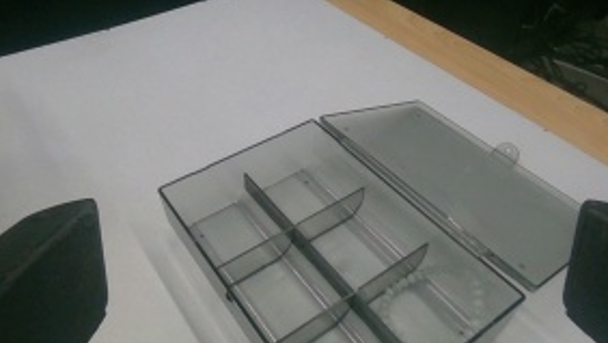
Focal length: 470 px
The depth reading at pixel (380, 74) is 0.475 m.
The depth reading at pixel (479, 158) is 0.381 m.
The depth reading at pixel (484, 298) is 0.268 m.
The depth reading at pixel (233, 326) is 0.274 m.
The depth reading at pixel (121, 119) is 0.412 m.
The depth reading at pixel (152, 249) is 0.312 m.
